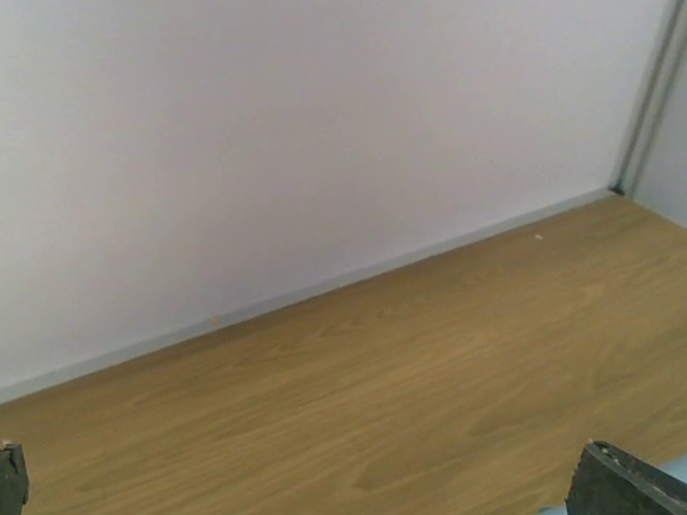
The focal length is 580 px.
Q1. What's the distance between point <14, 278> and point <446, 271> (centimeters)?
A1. Roughly 45.8 cm.

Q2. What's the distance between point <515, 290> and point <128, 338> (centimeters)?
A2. Roughly 42.4 cm.

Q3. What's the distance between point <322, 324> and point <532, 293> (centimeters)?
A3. Roughly 23.8 cm.

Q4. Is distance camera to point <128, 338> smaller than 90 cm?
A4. Yes

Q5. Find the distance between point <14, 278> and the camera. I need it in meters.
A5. Around 0.485 m.

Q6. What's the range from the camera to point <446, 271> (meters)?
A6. It's roughly 0.691 m from the lens.

